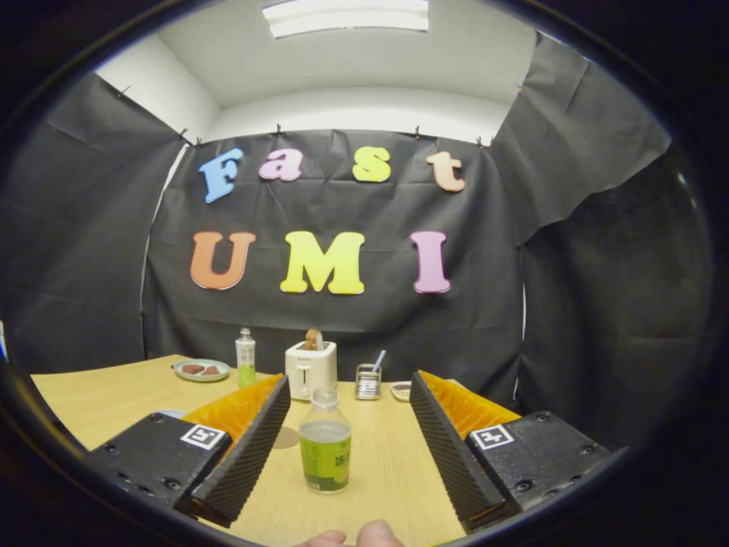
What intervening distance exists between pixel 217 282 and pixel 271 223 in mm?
379

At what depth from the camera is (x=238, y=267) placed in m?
0.943

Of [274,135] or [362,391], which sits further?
[274,135]

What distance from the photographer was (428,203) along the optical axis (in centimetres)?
102.3

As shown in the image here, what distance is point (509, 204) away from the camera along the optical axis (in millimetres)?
968

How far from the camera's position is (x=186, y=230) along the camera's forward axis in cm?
96.5

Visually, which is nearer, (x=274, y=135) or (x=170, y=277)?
(x=170, y=277)

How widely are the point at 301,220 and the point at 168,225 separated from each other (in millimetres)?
754

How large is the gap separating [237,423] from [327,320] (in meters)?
0.843

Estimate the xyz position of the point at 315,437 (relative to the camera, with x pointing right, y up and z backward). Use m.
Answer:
(-0.049, -0.199, -0.197)

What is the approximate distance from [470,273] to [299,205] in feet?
2.643

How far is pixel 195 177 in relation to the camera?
1055 mm

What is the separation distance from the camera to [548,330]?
68.0 cm

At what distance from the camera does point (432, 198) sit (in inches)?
40.44

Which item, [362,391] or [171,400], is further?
[362,391]

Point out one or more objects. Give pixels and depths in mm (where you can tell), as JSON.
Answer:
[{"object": "round brown coaster", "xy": [286, 437], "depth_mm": 361}, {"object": "white toaster", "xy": [310, 368], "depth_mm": 588}, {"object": "small dish", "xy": [400, 390], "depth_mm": 631}, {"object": "clear bottle", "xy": [325, 444]}, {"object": "metal holder", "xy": [368, 381], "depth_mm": 636}, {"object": "wooden table", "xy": [386, 471]}]

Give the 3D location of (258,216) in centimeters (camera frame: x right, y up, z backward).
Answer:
(-47.5, 30.0, -100.5)

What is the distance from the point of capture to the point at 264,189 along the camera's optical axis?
104.0 cm
